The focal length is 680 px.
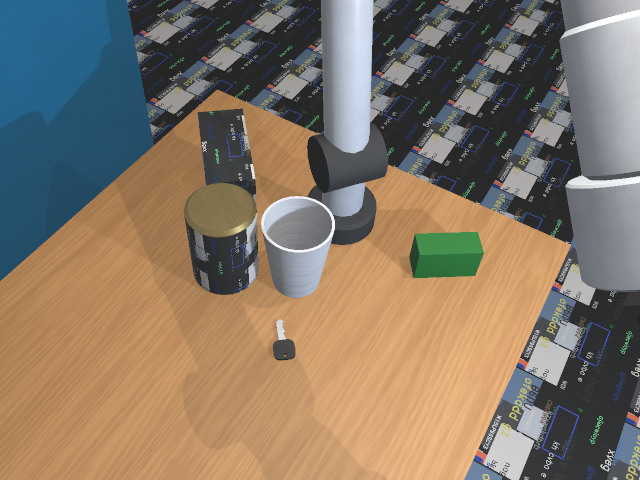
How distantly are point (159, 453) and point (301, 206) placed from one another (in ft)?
0.941

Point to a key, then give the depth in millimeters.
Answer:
[283, 344], 716 millimeters

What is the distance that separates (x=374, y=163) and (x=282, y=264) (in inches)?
5.85

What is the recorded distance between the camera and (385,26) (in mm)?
2171

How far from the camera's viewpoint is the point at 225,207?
27.22 inches

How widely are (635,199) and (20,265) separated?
66.2 cm

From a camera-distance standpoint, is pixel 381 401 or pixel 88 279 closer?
pixel 381 401

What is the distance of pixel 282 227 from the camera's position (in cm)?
74.5

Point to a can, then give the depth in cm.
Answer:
(222, 237), 67.3 cm

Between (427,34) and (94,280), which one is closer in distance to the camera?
(94,280)

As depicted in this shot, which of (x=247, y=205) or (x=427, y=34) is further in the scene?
(x=427, y=34)

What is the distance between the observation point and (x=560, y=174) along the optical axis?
5.842ft

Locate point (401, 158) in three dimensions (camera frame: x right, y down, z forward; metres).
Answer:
(0.215, -0.215, 1.788)

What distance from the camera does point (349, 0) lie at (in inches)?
24.14

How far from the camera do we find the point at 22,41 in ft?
2.759

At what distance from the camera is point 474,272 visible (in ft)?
2.575

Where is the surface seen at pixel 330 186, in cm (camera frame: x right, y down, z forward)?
(1.1, -5.8, 72.8)

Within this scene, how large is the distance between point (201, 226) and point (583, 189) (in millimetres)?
415

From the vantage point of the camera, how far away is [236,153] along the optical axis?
2.603 ft
